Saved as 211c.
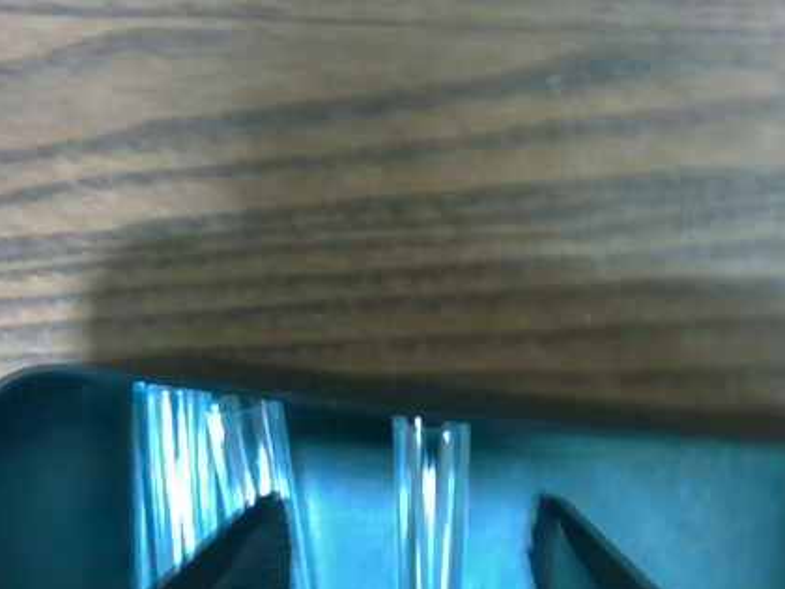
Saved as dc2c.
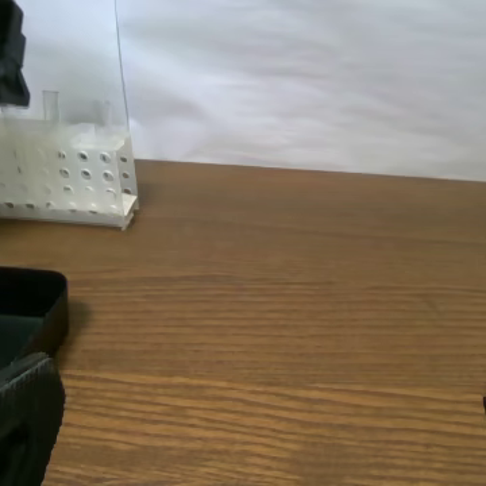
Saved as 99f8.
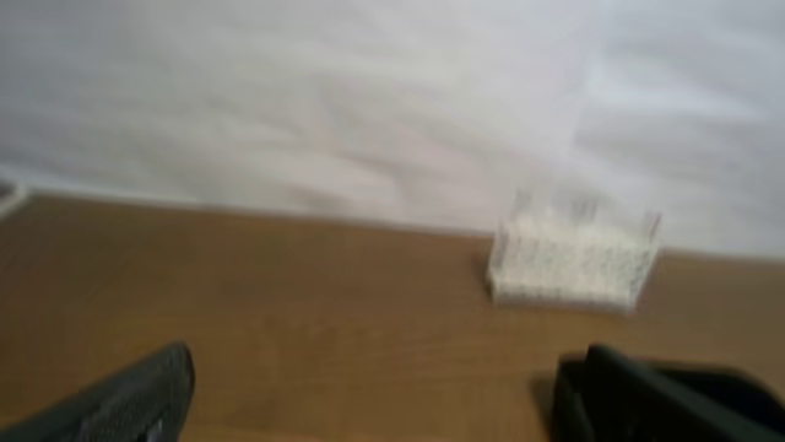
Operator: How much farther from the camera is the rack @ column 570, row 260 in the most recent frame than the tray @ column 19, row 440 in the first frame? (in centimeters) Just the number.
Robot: 35.0
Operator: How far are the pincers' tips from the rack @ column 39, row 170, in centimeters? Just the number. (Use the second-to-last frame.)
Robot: 42.4
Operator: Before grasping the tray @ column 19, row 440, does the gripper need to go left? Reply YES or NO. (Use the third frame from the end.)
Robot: YES
